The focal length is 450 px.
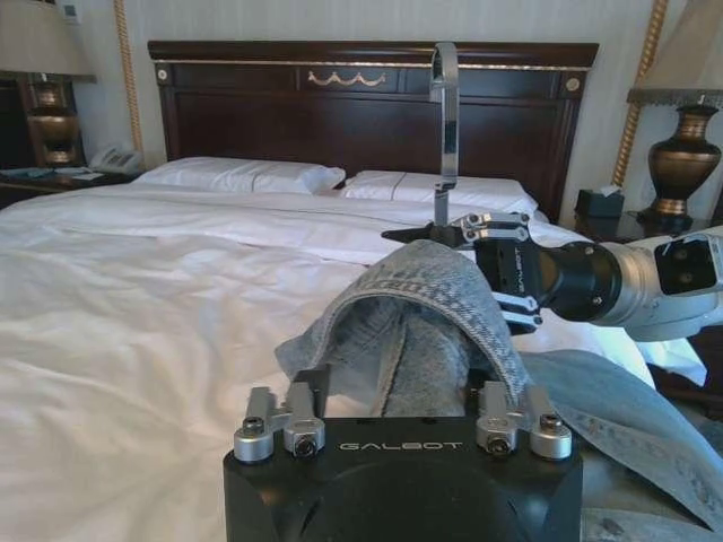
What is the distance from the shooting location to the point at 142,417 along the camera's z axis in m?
0.53

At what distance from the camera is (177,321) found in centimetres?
72.1

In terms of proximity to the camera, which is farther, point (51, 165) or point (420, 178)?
point (51, 165)

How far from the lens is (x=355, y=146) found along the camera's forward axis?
6.665 feet

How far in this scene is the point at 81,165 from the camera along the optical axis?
2.32 m

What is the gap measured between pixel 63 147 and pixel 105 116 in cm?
27.6

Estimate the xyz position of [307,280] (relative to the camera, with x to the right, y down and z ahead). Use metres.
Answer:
(-0.119, 0.010, 0.936)

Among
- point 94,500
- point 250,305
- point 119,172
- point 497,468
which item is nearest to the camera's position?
point 497,468

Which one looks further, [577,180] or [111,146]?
[111,146]

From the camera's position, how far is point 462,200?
1.53 m

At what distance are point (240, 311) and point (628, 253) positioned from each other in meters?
0.62

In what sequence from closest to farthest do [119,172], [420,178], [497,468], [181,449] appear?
[497,468] < [181,449] < [420,178] < [119,172]

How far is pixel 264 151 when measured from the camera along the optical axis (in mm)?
2150

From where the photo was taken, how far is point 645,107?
66.69 inches

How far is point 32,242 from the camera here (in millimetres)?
1139

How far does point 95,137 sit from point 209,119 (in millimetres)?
767

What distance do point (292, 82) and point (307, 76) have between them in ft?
0.27

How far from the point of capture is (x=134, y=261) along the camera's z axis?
1009mm

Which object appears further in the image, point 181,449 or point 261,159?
point 261,159

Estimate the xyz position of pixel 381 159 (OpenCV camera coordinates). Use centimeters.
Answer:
(7.6, -52.9, 202.6)

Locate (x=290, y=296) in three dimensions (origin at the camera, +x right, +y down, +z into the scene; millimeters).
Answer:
(-144, 40, 875)

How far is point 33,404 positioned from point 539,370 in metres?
0.61

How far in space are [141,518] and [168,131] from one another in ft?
7.18
